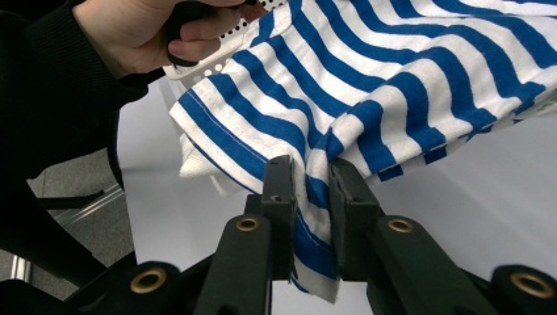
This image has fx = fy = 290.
Operator: Say the depth of the bunched hem at (309, 180). Measure in cm. Reply in plain English.
Robot: The camera sees the bunched hem at (309, 180) at a depth of 9.3 centimetres.
Operator: Say the depth of the surface at (111, 252). Measure in cm. Reply in plain English.
Robot: The camera sees the surface at (111, 252) at a depth of 111.5 centimetres.
Operator: Say the depth of the surface at (359, 243). Measure in cm. Reply in plain English.
Robot: The camera sees the surface at (359, 243) at a depth of 7.1 centimetres.
Operator: Say the depth of the surface at (480, 105). Measure in cm. Reply in plain English.
Robot: The camera sees the surface at (480, 105) at a depth of 9.7 centimetres.
Operator: Say the depth of the surface at (422, 84). Measure in cm. Reply in plain English.
Robot: The camera sees the surface at (422, 84) at a depth of 9.6 centimetres.
Operator: Say the depth of the surface at (350, 38). Measure in cm. Reply in plain English.
Robot: The camera sees the surface at (350, 38) at a depth of 14.2 centimetres.
Operator: Compute the depth of the surface at (534, 36) in camera coordinates. Measure in cm. Reply in plain English.
Robot: The distance between the lens and the surface at (534, 36) is 9.2 centimetres.
